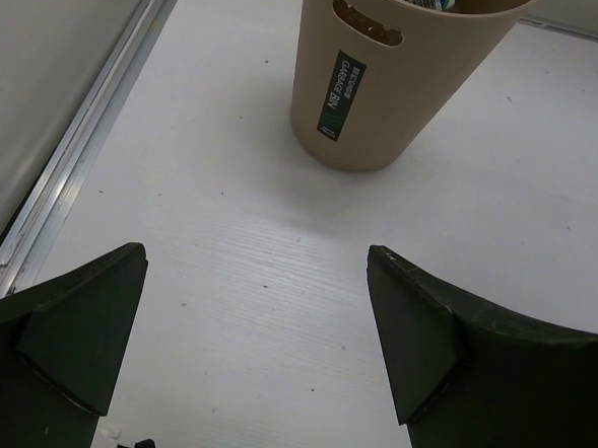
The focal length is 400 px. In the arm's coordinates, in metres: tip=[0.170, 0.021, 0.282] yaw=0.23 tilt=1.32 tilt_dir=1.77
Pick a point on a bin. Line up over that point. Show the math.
Bin: pixel (383, 60)
Spot straight below the gripper: (232, 341)
Gap right in the picture ≈ 0.106 m
Gap up in the picture ≈ 0.192 m
Picture right, in the arm's axes = (cos(yaw), sin(yaw)) = (cos(0.23), sin(0.23)) = (0.974, 0.228)
Picture up, in the arm's axes = (-sin(yaw), cos(yaw)) = (-0.228, 0.974)
Move = gap right × picture right + gap up × picture up = 0.106 × (0.974, 0.228) + 0.192 × (-0.228, 0.974) = (0.059, 0.211) m
New position = tip + move = (0.170, 0.021) + (0.059, 0.211) = (0.229, 0.232) m
Distance to move = √(0.059² + 0.211²) = 0.219 m
Already lined up (within 0.02 m)? 0.219 ≥ 0.02, so no
